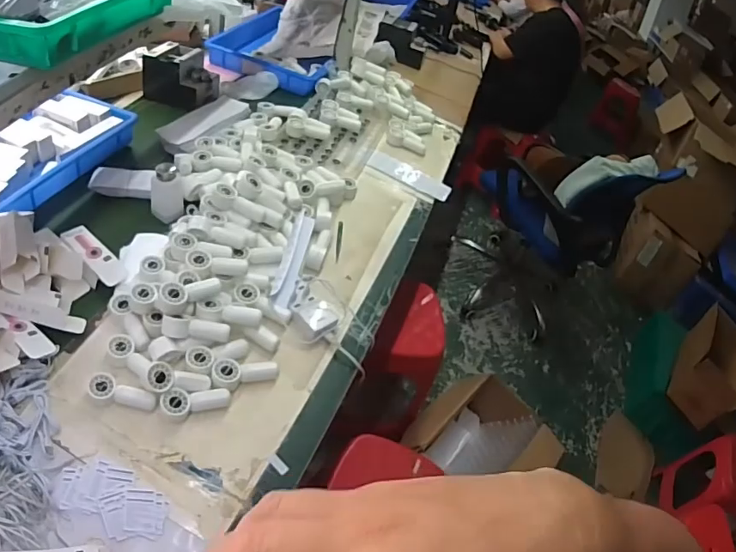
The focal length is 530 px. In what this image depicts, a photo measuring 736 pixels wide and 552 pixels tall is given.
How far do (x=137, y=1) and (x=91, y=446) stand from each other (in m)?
0.639

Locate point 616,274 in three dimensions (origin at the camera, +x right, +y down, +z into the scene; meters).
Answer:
(1.274, -0.052, 2.451)

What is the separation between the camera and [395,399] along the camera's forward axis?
1708 millimetres

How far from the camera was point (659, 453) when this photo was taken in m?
1.967

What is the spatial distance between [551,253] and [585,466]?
771mm

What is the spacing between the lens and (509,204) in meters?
1.894

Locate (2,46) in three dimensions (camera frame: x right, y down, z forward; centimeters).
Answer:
(-37.7, -28.2, 44.8)

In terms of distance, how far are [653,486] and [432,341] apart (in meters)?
1.323

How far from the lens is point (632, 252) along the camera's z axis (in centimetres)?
247.3

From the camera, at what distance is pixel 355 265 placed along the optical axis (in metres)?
1.096

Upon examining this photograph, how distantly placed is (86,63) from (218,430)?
57.0 cm

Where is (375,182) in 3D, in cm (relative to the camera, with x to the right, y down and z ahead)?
(2.7, -23.0, 130.4)

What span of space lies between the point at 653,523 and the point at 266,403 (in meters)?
0.683

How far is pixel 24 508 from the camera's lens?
0.563 meters

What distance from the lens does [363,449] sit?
3.584ft

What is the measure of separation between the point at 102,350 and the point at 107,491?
0.813ft

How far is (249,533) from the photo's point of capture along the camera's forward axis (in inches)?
6.68

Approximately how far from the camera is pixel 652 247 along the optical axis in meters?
2.415
